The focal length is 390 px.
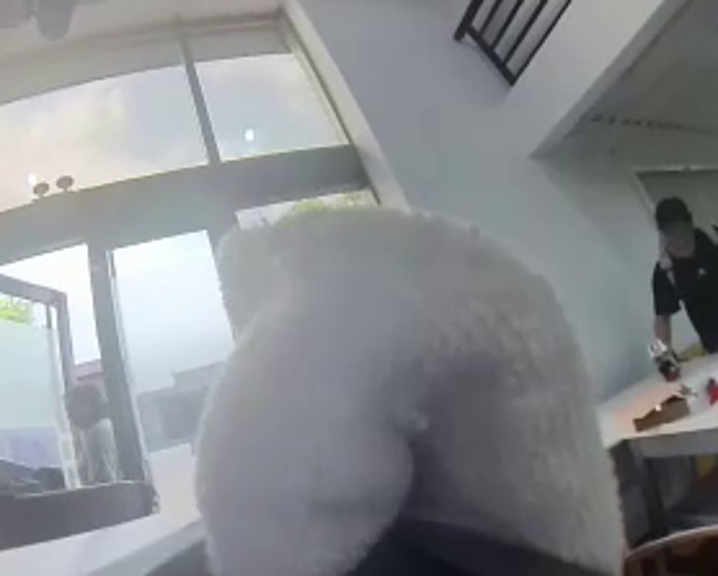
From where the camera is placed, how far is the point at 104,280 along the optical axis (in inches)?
70.16

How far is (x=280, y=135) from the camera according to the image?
2.542m

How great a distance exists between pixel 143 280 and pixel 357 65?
2.040m

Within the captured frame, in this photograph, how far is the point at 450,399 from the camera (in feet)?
0.242

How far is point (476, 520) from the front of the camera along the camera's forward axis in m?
0.071

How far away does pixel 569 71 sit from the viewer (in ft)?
7.261

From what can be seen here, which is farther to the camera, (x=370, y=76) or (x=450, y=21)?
(x=450, y=21)

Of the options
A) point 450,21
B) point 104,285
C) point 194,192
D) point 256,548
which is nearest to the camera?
point 256,548

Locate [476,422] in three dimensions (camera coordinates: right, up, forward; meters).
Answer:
(0.023, -0.026, 0.073)

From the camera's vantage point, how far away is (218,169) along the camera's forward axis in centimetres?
222.1

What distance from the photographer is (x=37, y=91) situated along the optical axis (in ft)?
6.993

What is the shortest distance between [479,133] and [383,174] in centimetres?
84.1

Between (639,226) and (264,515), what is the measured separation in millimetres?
3600

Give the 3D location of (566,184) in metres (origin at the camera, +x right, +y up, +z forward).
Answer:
(1.506, 0.744, 2.714)

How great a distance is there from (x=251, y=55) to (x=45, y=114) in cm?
165.1

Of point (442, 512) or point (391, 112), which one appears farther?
point (391, 112)

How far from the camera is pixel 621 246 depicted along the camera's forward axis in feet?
8.710

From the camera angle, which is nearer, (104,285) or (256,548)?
(256,548)

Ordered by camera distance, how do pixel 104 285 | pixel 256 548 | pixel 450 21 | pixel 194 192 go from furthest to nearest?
pixel 450 21 → pixel 194 192 → pixel 104 285 → pixel 256 548

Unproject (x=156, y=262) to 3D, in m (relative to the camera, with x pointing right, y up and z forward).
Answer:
(-1.095, 0.154, 1.933)

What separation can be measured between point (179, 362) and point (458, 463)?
1.954m

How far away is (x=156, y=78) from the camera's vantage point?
245.5 cm

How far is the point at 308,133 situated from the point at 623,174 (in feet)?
8.617
